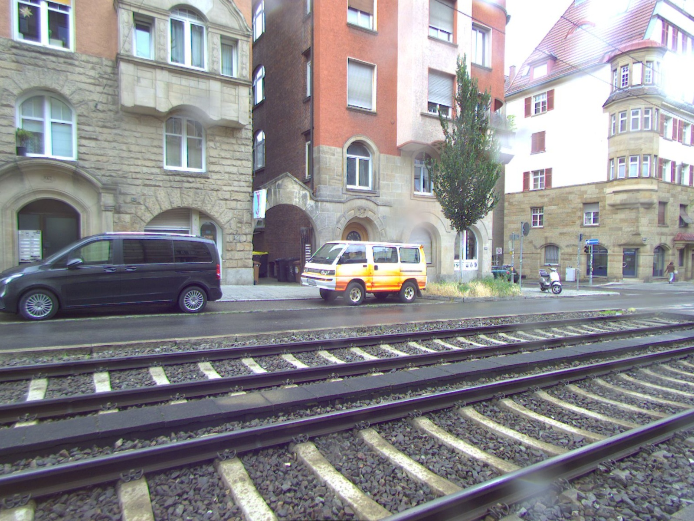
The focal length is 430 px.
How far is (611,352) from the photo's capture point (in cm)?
760

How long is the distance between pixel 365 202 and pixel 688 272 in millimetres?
35055

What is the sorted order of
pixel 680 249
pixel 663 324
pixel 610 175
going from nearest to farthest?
1. pixel 663 324
2. pixel 610 175
3. pixel 680 249

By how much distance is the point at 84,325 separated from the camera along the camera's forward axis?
29.8ft

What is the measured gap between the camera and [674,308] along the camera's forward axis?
13.4 m

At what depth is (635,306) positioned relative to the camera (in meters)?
14.3

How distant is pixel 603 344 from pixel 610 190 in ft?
101

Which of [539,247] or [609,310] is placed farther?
[539,247]

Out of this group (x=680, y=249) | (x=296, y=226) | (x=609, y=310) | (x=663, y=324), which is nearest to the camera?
(x=663, y=324)

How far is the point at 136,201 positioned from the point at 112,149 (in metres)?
1.72

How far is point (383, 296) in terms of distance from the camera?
50.4 feet

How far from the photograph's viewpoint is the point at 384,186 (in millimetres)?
19676

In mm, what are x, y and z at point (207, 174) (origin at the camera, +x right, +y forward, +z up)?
(-5048, 15191, 2983)

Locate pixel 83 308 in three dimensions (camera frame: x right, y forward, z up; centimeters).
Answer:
(-642, 1013, -111)

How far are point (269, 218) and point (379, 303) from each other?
10475 mm

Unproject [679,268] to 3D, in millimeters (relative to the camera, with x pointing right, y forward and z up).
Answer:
(28126, 37400, -651)

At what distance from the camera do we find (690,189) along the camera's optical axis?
37699mm

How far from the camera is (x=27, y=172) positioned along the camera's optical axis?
12346mm

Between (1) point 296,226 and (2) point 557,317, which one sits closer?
(2) point 557,317

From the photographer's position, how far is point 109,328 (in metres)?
9.46

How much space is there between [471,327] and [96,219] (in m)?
11.7

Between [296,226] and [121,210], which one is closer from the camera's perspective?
[121,210]

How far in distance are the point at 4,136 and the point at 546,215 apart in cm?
3799
